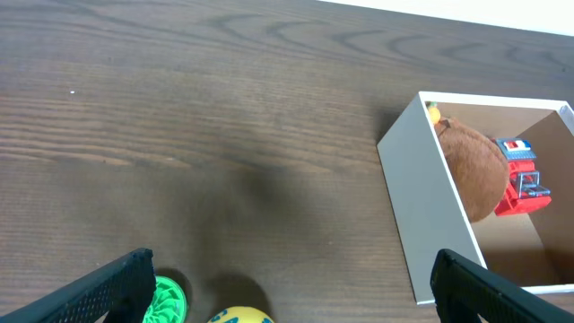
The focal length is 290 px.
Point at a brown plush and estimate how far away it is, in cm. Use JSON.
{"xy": [477, 161], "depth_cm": 27.7}
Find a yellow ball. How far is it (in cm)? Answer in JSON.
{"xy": [433, 110], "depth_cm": 29.9}
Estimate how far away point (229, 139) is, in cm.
34.1
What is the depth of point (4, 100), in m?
0.318
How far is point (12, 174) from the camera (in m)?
0.281
